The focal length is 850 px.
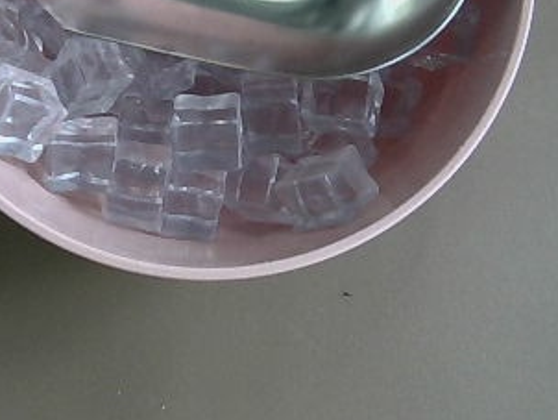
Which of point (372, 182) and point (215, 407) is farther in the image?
point (215, 407)

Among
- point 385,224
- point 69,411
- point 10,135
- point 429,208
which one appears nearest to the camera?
point 385,224

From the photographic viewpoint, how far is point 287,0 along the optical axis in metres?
0.26

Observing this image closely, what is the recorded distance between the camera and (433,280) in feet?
1.16

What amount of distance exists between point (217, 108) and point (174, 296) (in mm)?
89

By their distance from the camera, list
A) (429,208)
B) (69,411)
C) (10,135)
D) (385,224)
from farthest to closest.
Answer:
(429,208)
(69,411)
(10,135)
(385,224)

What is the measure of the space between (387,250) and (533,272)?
59mm

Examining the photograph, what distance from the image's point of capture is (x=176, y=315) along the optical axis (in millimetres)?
342

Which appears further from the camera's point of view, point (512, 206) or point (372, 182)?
point (512, 206)

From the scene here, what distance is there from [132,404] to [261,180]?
0.363 ft

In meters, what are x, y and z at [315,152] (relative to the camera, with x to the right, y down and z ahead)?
(0.012, -0.020, 0.293)

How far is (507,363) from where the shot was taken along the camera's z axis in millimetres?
353

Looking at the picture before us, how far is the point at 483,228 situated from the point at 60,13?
19.0 centimetres

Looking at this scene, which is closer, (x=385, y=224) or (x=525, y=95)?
(x=385, y=224)

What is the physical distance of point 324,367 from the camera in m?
0.35

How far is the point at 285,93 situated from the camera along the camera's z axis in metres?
0.29

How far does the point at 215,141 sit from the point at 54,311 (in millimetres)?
104

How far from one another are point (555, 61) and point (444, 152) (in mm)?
130

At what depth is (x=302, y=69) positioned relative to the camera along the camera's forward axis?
0.883ft

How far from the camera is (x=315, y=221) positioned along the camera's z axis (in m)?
0.29

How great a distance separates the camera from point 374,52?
0.26 m

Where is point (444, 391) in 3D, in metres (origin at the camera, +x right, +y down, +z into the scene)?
(0.065, 0.072, 0.349)

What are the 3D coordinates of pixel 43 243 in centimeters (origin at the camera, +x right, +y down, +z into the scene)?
(-9.6, 1.4, 34.0)
